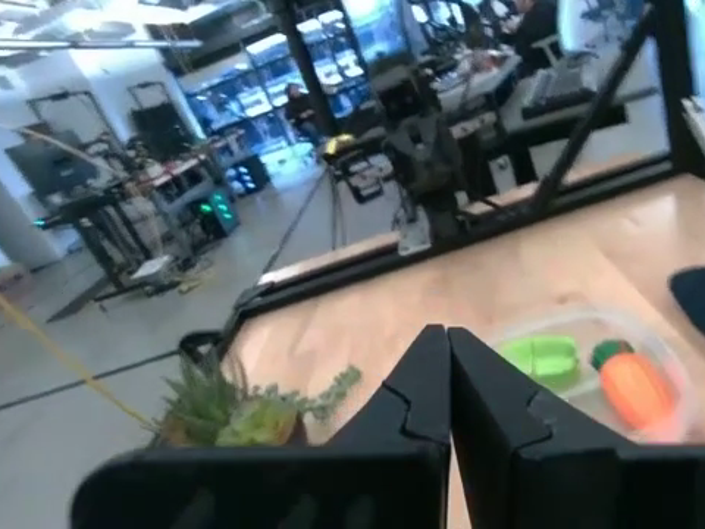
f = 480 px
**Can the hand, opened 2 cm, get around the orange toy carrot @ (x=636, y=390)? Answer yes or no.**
No.

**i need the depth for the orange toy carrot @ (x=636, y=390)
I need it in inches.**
13.3 in.

